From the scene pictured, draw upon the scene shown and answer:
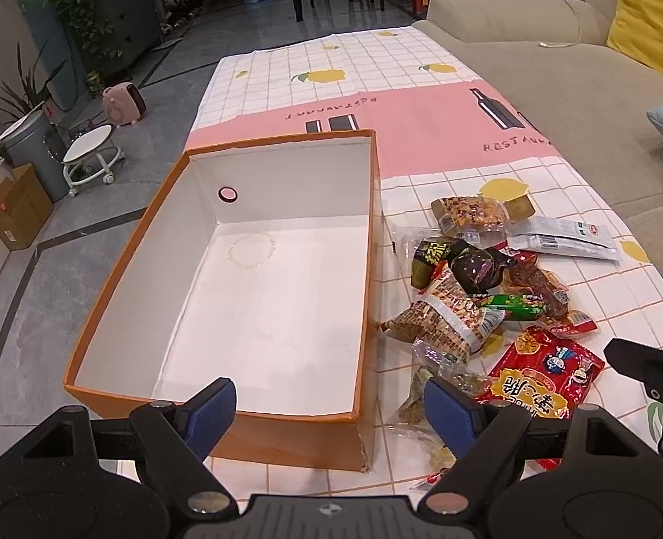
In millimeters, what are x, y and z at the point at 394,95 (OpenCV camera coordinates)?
(116, -320, 694)

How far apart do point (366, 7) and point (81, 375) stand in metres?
3.63

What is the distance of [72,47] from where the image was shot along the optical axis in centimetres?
216.8

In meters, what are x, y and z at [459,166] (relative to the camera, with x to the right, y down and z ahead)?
(0.173, -0.141, 0.520)

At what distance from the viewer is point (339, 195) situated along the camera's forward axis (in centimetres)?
45.4

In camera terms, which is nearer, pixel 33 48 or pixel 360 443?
pixel 360 443

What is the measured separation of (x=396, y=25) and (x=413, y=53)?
6.548 feet

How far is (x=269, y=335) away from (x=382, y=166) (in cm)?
28.8

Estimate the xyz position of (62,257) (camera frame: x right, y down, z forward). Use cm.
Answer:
(-95.5, -5.4, 121.9)

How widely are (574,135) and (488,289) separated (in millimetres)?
382

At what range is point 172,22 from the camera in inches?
145.27

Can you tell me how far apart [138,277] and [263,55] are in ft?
2.90

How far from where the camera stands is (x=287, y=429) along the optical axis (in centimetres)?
21.8

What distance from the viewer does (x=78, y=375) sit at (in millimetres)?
251

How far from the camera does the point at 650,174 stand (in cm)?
47.3

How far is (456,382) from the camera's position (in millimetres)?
274

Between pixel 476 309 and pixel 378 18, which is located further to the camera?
pixel 378 18

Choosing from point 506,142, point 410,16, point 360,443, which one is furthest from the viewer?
point 410,16

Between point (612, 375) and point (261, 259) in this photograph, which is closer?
point (612, 375)

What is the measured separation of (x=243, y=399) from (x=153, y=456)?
0.934 feet

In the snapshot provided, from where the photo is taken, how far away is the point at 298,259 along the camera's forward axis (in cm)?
44.3

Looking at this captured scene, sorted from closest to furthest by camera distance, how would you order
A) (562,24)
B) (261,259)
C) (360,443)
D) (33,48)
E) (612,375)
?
(360,443), (612,375), (261,259), (562,24), (33,48)

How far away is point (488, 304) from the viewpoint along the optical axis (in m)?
0.33
